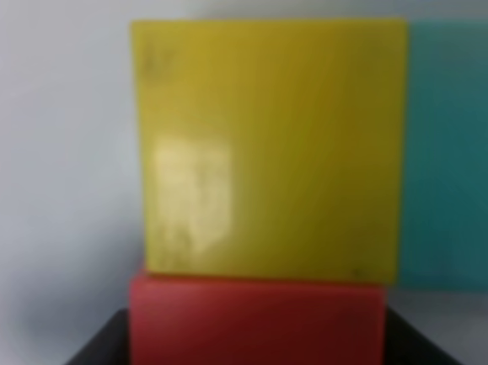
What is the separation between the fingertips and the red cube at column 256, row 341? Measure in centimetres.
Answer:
3 cm.
